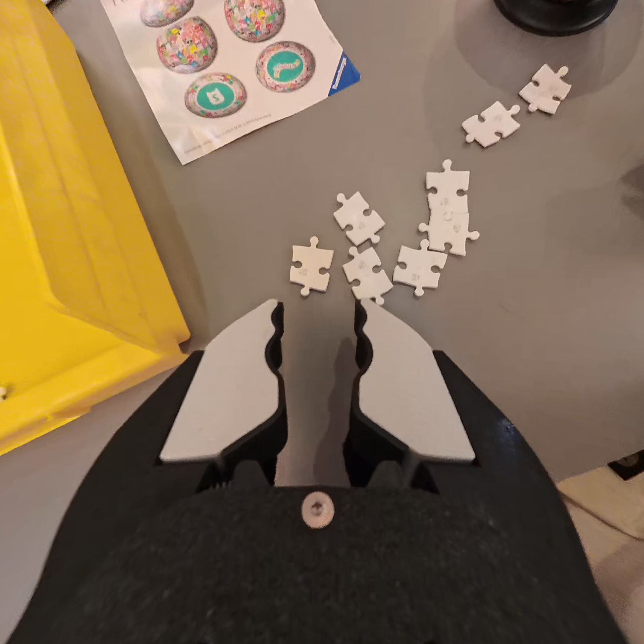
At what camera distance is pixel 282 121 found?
0.656ft

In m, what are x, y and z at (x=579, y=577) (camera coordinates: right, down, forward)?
(0.042, 0.042, 0.045)

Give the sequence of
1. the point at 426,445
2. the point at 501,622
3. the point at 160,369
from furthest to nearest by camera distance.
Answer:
the point at 160,369, the point at 426,445, the point at 501,622

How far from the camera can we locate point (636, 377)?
0.530 feet

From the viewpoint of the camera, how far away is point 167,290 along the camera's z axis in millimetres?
171

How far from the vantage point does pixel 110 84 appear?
0.694 ft

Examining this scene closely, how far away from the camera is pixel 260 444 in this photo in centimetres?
6.8

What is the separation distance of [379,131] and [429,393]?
19.7 cm

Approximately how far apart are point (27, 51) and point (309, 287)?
0.181 meters

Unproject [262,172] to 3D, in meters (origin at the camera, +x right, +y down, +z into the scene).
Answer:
(-0.043, -0.108, 0.195)

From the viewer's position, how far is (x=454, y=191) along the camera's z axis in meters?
0.182

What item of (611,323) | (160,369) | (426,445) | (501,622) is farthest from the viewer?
(611,323)

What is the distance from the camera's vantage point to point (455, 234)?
178mm

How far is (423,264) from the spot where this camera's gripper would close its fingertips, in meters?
0.080

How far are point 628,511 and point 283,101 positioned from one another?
35.6cm

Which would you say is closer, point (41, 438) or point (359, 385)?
point (359, 385)

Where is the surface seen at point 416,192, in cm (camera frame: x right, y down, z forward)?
(6.5, -8.9, 18.6)

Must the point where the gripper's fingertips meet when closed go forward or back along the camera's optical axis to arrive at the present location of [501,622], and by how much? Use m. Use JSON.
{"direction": "back", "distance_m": 0.106}

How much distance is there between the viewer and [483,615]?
38 millimetres

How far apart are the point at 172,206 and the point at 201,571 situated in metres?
0.214

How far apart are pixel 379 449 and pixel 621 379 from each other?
18.9cm

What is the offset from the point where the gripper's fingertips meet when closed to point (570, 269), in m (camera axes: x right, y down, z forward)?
(0.160, -0.024, 0.030)

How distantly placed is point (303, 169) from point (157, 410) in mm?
183

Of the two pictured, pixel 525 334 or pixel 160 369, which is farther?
pixel 525 334

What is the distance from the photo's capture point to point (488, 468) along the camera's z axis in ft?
0.194

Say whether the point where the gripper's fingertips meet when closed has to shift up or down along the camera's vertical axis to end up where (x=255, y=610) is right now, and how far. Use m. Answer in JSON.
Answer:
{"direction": "down", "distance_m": 0.051}

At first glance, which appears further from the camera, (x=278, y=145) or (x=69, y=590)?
(x=278, y=145)
